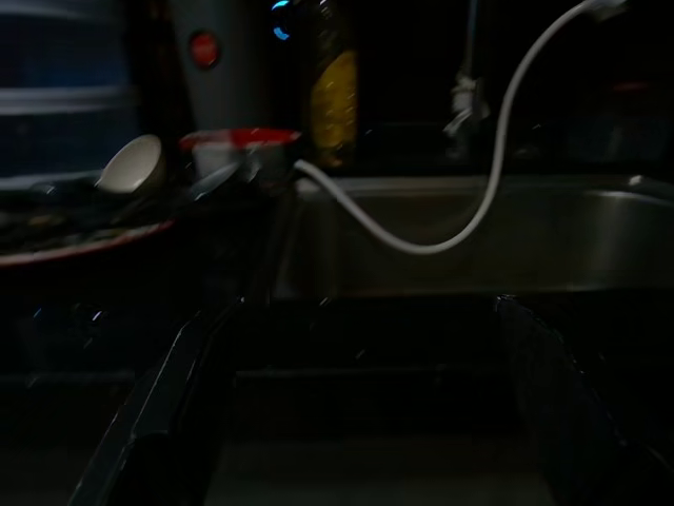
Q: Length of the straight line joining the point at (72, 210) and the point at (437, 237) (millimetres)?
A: 489
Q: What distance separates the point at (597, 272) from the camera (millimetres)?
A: 657
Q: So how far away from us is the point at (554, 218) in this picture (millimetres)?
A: 649
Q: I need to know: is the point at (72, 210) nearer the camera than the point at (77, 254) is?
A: No.
